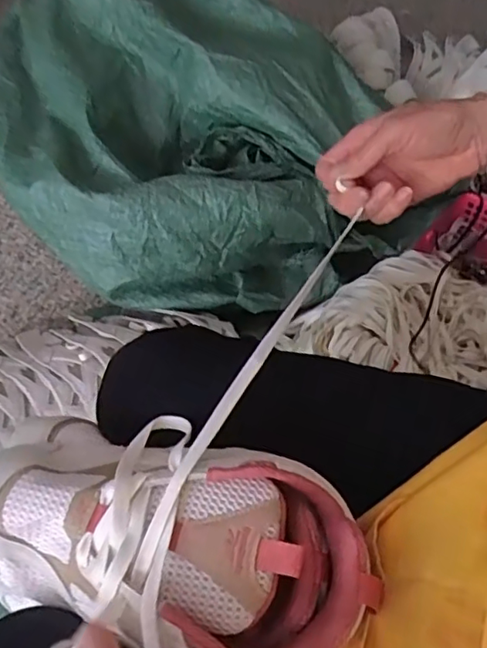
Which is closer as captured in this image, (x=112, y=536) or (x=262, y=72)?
(x=112, y=536)

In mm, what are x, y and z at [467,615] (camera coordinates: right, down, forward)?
(114, 148, 281)

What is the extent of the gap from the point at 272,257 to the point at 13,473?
1.928ft

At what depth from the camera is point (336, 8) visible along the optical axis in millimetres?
1141

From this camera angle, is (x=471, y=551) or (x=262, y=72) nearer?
(x=471, y=551)

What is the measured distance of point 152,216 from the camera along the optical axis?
0.705 m

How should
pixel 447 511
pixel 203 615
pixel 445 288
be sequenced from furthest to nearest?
pixel 445 288, pixel 447 511, pixel 203 615

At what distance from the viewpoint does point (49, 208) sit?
0.716m

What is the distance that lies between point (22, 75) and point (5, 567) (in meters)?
0.650

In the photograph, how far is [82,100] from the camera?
72.2 centimetres

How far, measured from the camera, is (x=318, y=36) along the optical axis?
2.589ft

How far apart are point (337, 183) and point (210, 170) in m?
0.341

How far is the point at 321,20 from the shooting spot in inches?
46.09

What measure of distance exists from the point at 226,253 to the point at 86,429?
38.8 cm

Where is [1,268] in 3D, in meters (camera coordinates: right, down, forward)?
(-0.403, -0.094, 0.966)

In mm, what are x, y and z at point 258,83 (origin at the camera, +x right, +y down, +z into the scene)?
(21, -316, 730)

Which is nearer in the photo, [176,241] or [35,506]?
[35,506]

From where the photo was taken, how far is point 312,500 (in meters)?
0.329

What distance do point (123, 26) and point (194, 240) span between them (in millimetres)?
307

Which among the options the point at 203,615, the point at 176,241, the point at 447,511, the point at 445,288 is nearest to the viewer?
the point at 203,615

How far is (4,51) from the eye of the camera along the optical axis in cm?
76.2

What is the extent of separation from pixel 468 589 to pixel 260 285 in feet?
1.902

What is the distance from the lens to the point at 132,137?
765 millimetres
